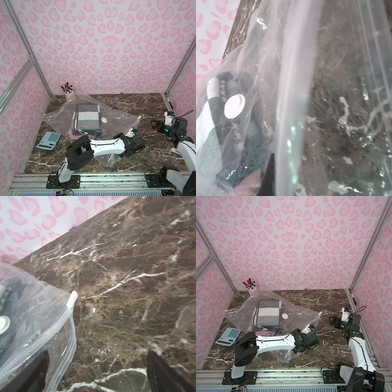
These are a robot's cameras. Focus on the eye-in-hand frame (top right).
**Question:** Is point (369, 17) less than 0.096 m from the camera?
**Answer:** No.

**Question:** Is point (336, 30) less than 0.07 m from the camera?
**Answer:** No.

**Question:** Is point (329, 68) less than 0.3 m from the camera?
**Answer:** Yes.

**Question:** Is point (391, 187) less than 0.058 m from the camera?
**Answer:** No.

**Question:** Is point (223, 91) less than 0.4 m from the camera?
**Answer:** Yes.

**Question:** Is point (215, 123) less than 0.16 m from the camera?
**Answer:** No.

